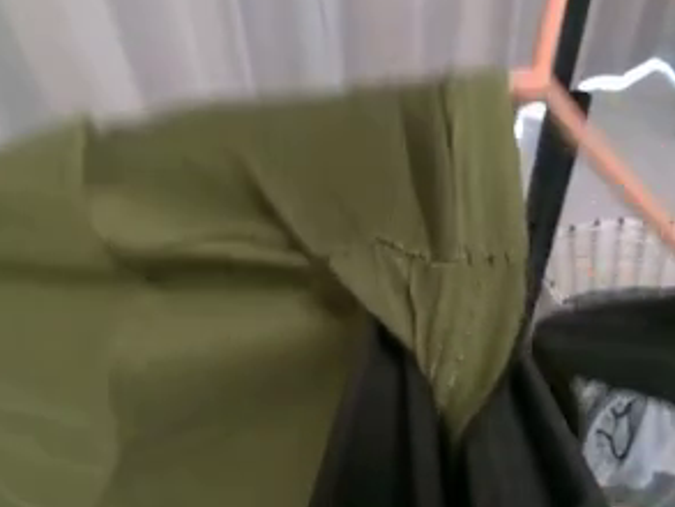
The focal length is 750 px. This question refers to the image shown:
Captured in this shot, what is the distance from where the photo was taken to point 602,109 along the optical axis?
6.255 ft

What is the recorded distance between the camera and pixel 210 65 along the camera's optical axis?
138.1cm

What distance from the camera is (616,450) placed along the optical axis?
2.815 feet

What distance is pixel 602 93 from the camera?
1946mm

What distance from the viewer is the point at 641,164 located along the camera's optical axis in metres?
1.770

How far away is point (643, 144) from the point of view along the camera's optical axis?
5.977ft

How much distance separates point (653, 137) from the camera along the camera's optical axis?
6.032ft

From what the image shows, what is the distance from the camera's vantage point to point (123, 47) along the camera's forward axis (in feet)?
4.252

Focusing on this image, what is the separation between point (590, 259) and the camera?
43.23 inches

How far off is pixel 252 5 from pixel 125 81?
0.849 feet

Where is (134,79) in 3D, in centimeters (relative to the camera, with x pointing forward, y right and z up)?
(134.6, -35.4, 30.3)

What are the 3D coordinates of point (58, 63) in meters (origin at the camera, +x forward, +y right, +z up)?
(1.271, -0.459, 0.313)

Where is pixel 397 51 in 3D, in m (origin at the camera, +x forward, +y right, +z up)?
(1.560, 0.126, 0.411)
